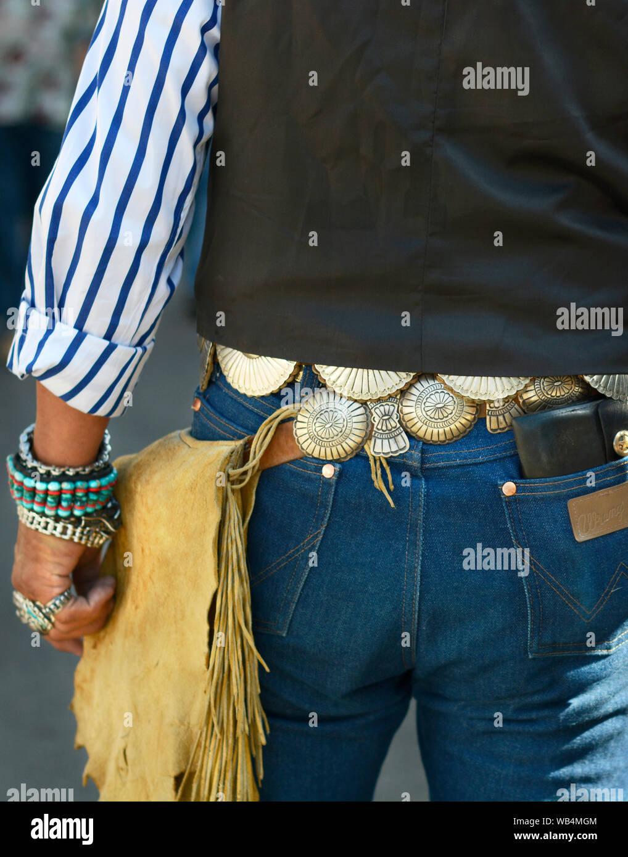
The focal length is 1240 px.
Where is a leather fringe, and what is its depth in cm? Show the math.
Pixel: (232, 652)
Edges: (221, 799), (266, 419)
Size in the image = √((266 − 221)² + (799 − 419)²) = 383 px
Real size ≈ 32.5 cm
Depth = focal length × real size / size in the image = 1240 × 32.5 / 383 = 105.2 cm
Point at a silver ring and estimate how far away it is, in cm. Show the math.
Pixel: (41, 610)
Edges: (15, 613), (70, 600)
Size in the image = √((70 − 15)² + (613 − 600)²) = 57 px
Real size ≈ 5.1 cm
Depth = focal length × real size / size in the image = 1240 × 5.1 / 57 = 110.9 cm
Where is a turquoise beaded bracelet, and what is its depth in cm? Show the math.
Pixel: (60, 491)
Edges: (8, 486), (111, 496)
Size in the image = √((111 − 8)² + (496 − 486)²) = 103 px
Real size ≈ 9.0 cm
Depth = focal length × real size / size in the image = 1240 × 9.0 / 103 = 108.3 cm
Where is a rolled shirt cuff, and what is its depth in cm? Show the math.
Pixel: (76, 362)
Edges: (8, 325), (132, 389)
Size in the image = √((132 − 8)² + (389 − 325)²) = 140 px
Real size ≈ 11.5 cm
Depth = focal length × real size / size in the image = 1240 × 11.5 / 140 = 101.9 cm
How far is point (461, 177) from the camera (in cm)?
95.2
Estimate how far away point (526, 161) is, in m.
0.96
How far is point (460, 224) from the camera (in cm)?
96.8
